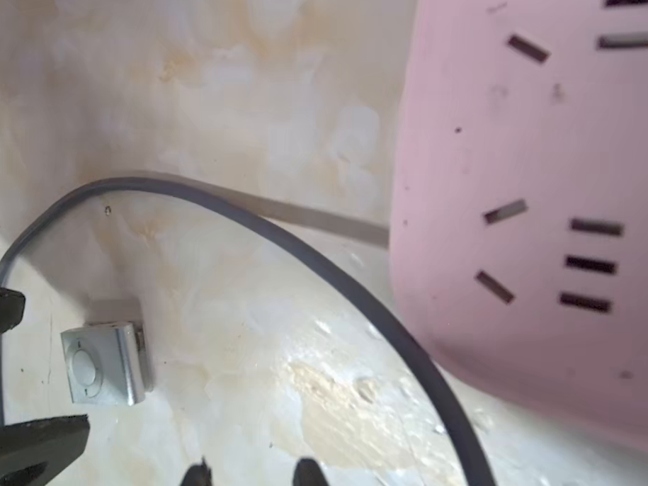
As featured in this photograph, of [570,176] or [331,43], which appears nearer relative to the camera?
[570,176]

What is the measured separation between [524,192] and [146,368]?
0.492 feet

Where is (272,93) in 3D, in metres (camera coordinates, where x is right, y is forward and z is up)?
(-0.017, 0.148, 0.044)

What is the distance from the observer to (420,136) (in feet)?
0.333

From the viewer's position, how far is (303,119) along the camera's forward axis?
5.66 inches

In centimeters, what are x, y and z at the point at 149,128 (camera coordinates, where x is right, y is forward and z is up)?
(-6.7, 17.1, 4.1)

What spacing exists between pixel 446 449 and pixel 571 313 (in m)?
0.059

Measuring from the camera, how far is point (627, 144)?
8.7 cm

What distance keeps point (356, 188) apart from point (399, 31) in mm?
41

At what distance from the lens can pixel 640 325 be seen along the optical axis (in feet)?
0.290

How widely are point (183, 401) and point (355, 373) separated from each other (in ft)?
0.234

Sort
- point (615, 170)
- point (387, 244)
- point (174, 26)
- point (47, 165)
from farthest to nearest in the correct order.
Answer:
point (47, 165)
point (174, 26)
point (387, 244)
point (615, 170)

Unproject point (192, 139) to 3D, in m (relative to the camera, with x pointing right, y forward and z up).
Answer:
(-0.048, 0.163, 0.034)

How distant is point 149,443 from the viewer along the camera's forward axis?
0.185 m

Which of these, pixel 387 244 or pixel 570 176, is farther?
pixel 387 244

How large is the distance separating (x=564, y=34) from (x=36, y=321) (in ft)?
0.755

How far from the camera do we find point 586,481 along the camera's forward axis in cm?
12.2

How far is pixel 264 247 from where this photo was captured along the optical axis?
0.504ft

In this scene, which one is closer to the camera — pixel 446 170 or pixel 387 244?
pixel 446 170

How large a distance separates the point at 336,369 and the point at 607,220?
8.3 cm

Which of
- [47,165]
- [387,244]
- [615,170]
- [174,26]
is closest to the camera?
[615,170]

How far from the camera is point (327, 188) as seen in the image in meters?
0.142

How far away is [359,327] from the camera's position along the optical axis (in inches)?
5.61
